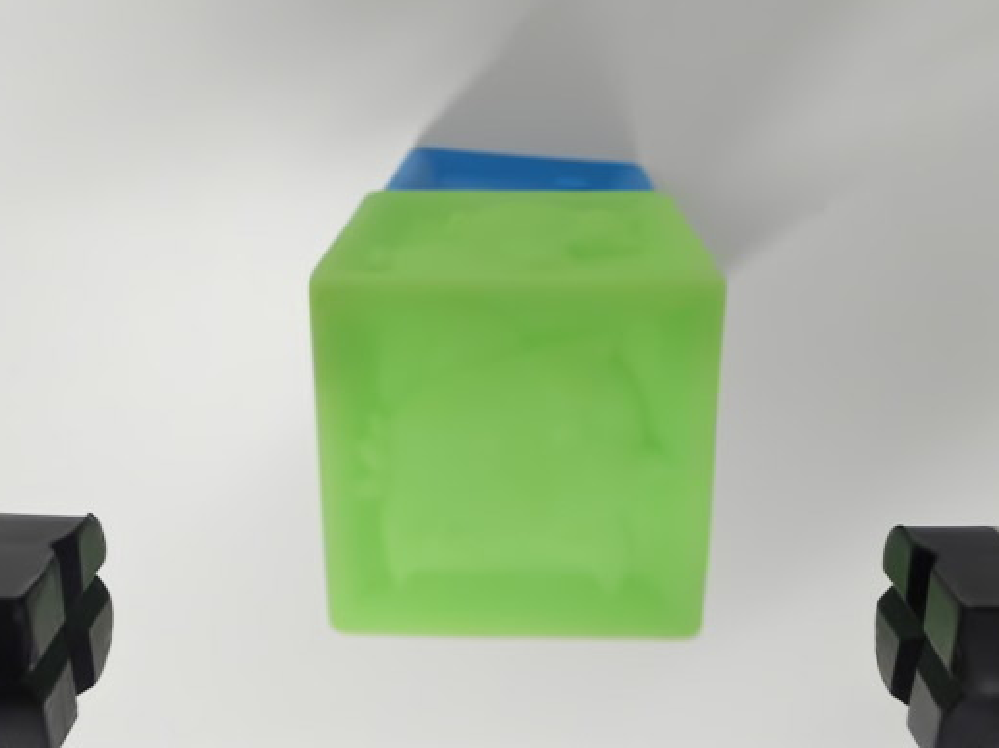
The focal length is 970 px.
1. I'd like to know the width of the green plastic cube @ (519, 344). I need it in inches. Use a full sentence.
The real width of the green plastic cube @ (519, 344) is roughly 2.1 inches.
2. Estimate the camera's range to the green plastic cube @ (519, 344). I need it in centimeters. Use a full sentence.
The distance from the camera to the green plastic cube @ (519, 344) is 12.8 centimeters.
